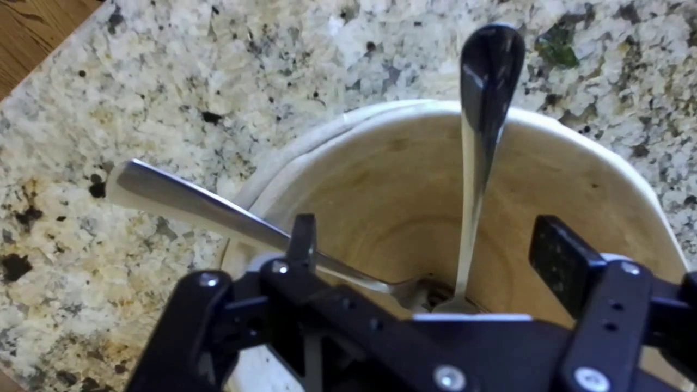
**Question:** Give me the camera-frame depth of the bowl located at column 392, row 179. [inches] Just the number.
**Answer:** 8.2

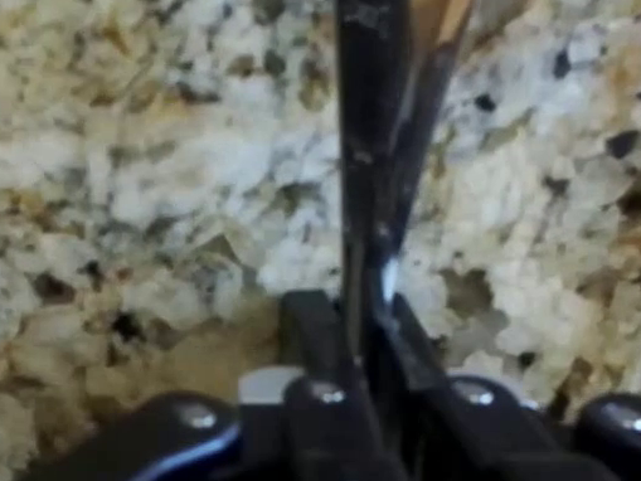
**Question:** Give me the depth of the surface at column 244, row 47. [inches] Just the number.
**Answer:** 5.9

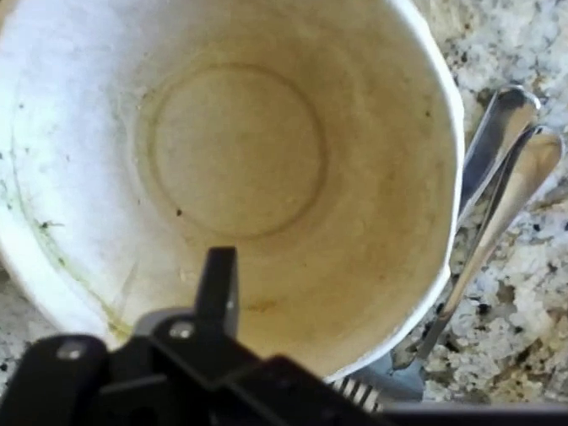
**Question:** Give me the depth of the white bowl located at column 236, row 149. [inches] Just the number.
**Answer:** 12.0

